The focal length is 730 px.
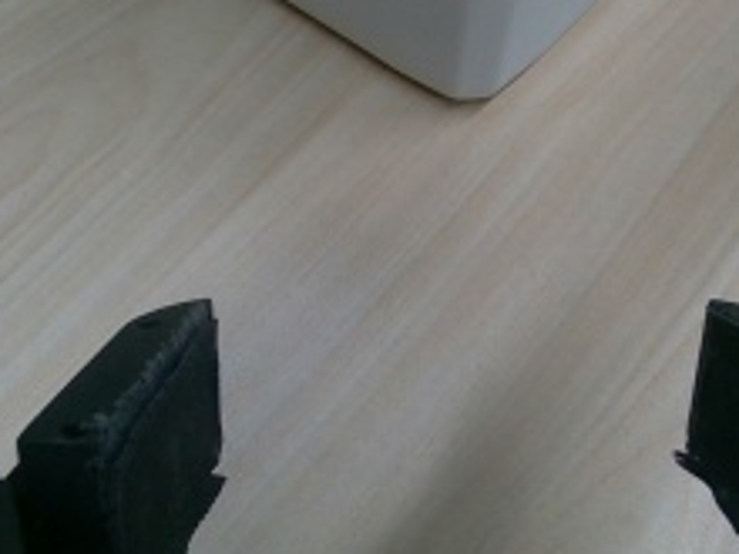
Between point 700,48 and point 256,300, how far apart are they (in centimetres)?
14.7

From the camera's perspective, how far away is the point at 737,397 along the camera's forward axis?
0.09 meters

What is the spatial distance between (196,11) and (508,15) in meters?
0.10

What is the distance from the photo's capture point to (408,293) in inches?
7.05

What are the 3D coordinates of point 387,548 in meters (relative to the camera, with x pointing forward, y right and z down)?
(0.153, 0.004, 0.058)

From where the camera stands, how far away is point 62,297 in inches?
7.14

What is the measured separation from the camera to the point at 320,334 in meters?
0.17

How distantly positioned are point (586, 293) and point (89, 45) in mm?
158

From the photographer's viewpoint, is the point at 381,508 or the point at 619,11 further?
the point at 619,11

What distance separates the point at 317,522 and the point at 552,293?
7.8 cm

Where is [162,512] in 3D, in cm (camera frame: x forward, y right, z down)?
(8.0, -2.3, 2.6)

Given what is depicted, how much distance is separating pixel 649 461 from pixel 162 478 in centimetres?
11.8

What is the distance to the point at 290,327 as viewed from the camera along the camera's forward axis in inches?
6.93

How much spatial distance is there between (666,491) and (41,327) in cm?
15.0

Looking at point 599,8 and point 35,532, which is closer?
point 35,532

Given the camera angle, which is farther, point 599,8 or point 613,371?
point 599,8

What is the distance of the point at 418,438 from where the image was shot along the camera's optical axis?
0.535 ft

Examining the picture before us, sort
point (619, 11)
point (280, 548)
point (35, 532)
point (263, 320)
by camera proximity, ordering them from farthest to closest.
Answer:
point (619, 11), point (263, 320), point (280, 548), point (35, 532)

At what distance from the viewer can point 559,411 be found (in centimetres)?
16.5

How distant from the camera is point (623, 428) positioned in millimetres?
163

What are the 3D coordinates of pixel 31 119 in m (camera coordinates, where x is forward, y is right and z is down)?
(0.206, -0.093, -0.044)

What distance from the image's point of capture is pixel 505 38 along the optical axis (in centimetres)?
17.7

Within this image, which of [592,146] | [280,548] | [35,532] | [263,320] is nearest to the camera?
[35,532]
